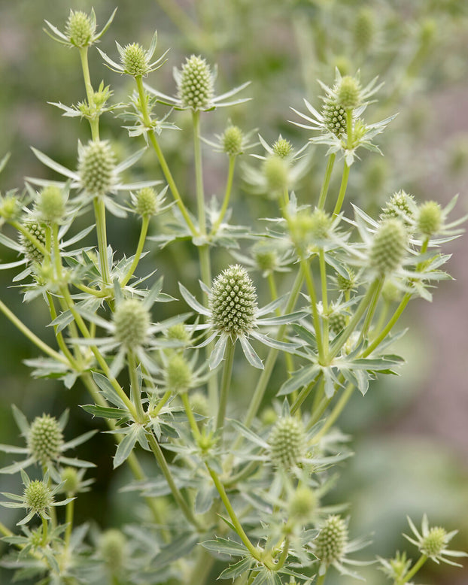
Q: What does the thistle-like bloom at (238, 315) measure lengthwise? A rough figure will do. Tell me briefly.
A: I'd put the thistle-like bloom at (238, 315) at 0.04m.
Q: How long is the green stem at (162, 157) from one end to the other? A rough figure will do. Tell me briefly.
A: Best guess, 0.05m.
Q: depth from camera for the green stem at (162, 157)
A rough figure will do. Tell me briefly.
A: I'd estimate 0.27m.
Q: Compute the depth of the thistle-like bloom at (238, 315) in camera coordinates. A rough figure will do. Tell me briefly.
A: Estimated at 0.27m.
